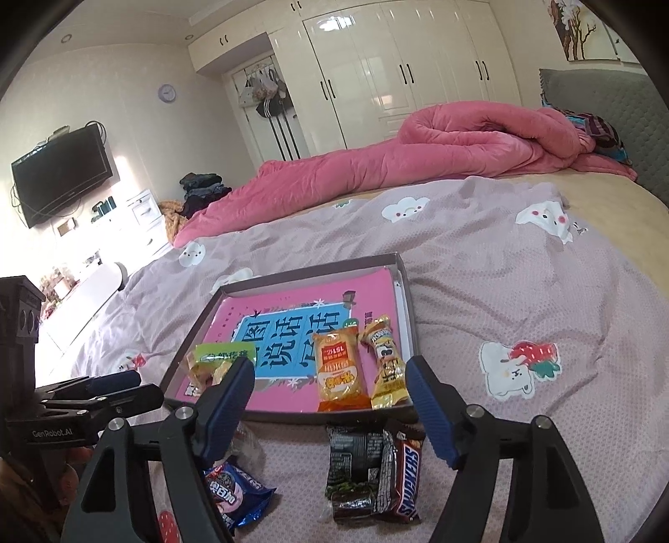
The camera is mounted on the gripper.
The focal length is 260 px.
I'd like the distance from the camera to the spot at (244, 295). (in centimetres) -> 41.6 cm
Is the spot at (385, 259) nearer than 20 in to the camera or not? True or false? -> True
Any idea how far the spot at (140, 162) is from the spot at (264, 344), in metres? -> 2.224 m
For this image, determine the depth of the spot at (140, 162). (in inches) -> 58.6 in
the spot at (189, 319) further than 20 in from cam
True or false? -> False
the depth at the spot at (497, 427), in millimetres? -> 63 mm
